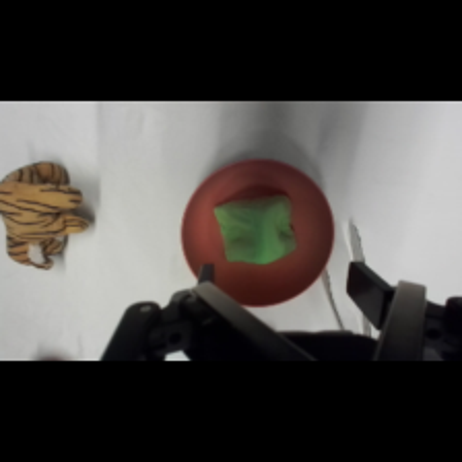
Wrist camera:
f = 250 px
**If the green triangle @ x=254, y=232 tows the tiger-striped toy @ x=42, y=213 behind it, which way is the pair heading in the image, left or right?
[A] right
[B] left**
A

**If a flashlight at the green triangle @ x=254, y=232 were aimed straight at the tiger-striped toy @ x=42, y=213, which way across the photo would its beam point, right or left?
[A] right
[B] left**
B

